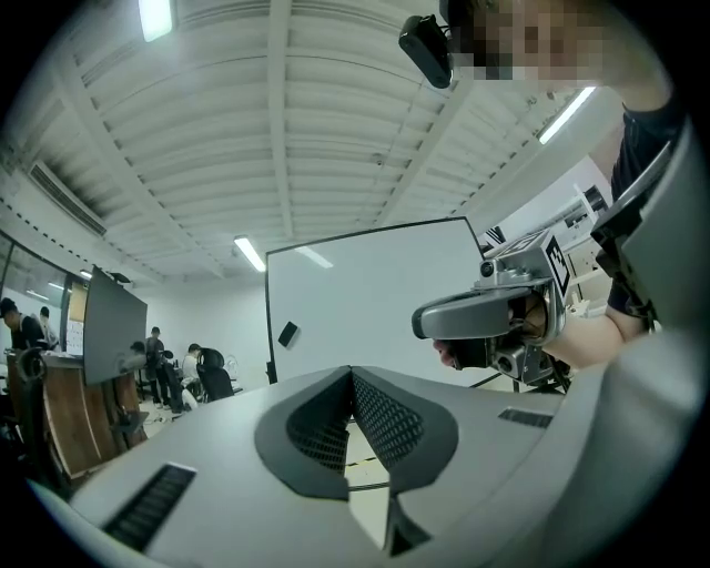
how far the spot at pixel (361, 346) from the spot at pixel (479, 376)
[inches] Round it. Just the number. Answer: 25
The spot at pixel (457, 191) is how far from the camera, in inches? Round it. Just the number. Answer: 94
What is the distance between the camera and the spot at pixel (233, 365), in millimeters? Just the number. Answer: 2833
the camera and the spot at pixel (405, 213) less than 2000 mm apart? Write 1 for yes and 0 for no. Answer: 0
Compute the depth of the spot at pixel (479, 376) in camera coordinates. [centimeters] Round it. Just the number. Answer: 65
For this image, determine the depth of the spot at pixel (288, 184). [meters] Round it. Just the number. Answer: 1.80
